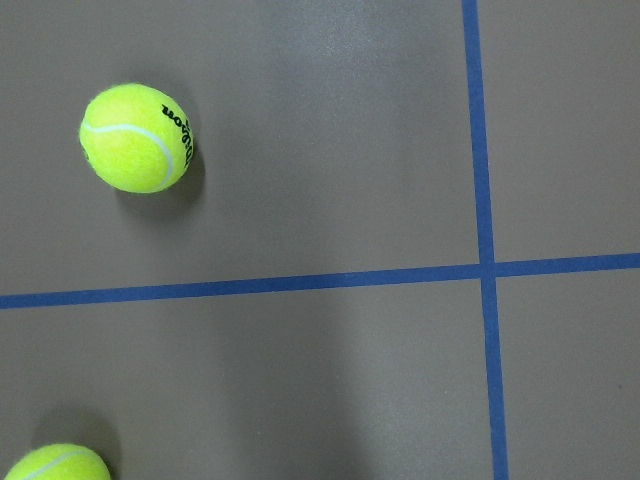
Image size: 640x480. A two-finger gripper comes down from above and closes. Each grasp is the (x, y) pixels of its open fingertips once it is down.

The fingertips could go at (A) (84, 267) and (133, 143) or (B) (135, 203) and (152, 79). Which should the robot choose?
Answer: B

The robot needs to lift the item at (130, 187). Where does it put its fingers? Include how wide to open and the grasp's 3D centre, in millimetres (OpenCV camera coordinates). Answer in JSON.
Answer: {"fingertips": [[115, 204], [168, 79]], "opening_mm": 89, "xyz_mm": [-117, -63, 302]}

